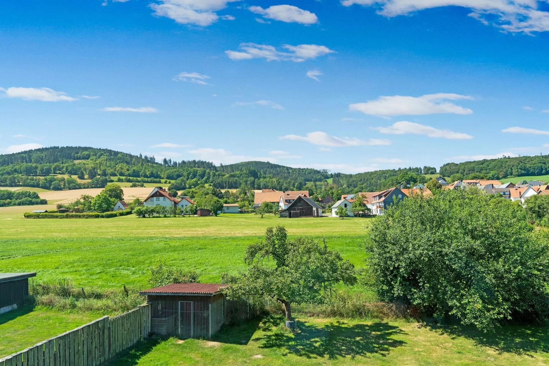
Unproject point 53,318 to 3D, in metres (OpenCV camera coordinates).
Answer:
(-13.44, 8.24, 22.28)

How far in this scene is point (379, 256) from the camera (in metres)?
23.4

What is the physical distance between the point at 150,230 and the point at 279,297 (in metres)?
53.6

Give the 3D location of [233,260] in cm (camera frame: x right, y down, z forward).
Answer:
(-435, 835, 3928)

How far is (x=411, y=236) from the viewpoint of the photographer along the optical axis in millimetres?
22047

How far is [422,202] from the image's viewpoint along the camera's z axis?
2559cm

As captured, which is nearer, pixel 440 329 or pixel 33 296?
pixel 440 329

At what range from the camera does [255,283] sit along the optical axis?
19.3 meters

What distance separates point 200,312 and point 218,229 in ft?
163

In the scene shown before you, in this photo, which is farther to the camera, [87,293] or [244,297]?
[87,293]

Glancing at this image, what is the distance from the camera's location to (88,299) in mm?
24625

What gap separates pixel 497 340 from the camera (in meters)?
19.8

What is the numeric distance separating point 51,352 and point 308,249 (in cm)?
1374

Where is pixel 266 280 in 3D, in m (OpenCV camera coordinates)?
(-0.43, 5.17, 19.44)

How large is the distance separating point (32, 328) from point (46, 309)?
12.7 feet

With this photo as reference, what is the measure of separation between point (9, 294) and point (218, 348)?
15488 mm

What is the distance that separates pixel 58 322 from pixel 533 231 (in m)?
29.8

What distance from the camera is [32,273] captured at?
25.9m

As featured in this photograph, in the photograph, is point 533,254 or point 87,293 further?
point 87,293

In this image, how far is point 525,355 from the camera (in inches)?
701

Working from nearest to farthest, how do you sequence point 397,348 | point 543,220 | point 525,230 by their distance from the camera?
1. point 397,348
2. point 525,230
3. point 543,220

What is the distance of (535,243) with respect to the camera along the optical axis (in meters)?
21.8

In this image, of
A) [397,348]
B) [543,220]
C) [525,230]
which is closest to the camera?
[397,348]
